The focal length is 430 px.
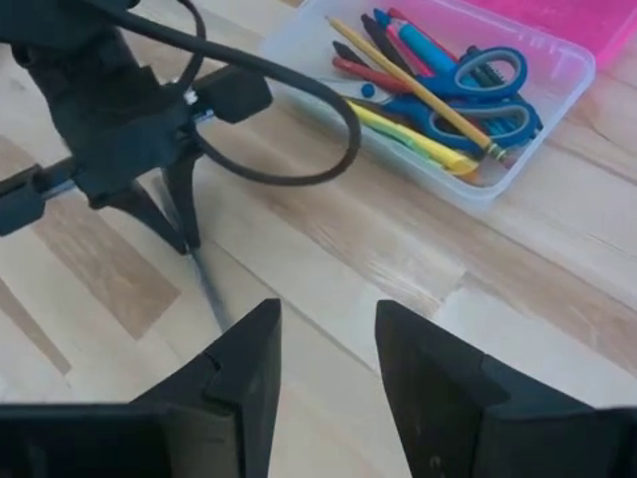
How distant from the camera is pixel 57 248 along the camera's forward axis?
33.8 cm

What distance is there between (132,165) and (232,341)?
0.20 meters

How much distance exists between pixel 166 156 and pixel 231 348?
194 millimetres

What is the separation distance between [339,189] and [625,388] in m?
0.21

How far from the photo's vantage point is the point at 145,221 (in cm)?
29.2

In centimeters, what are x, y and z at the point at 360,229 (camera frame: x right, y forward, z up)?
(2.9, 31.0, 0.7)

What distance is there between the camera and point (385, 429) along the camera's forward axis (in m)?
0.26

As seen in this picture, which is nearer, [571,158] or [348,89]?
[571,158]

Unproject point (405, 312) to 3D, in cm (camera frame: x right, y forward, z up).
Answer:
(1.9, 9.9, -1.7)

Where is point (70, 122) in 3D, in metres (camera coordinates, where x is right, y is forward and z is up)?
(-0.136, 0.227, 0.064)

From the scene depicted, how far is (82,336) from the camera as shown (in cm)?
30.5

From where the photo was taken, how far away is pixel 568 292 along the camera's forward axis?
275mm

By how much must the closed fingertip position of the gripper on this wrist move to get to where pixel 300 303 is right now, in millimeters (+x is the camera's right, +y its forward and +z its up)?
(-15, 185, -24)

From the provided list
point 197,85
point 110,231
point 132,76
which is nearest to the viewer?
point 132,76

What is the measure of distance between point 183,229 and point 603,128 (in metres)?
0.31

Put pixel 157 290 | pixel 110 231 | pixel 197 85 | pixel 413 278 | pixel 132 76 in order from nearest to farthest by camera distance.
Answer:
pixel 132 76, pixel 197 85, pixel 413 278, pixel 157 290, pixel 110 231

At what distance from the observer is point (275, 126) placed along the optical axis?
0.36m

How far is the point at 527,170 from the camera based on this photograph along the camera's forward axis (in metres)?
0.31

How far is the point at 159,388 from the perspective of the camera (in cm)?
6.1

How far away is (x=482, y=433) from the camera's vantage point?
61 mm

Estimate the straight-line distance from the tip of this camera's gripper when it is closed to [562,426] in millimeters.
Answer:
67

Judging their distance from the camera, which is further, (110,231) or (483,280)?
(110,231)

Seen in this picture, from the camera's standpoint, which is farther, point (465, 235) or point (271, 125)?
point (271, 125)

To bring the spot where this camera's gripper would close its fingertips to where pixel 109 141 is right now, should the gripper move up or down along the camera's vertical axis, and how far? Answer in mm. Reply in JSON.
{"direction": "up", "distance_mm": 72}

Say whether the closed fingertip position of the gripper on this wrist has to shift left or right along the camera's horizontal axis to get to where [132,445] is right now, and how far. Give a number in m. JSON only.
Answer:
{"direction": "left", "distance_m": 0.018}

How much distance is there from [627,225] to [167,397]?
316 mm

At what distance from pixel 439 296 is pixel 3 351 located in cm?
32.0
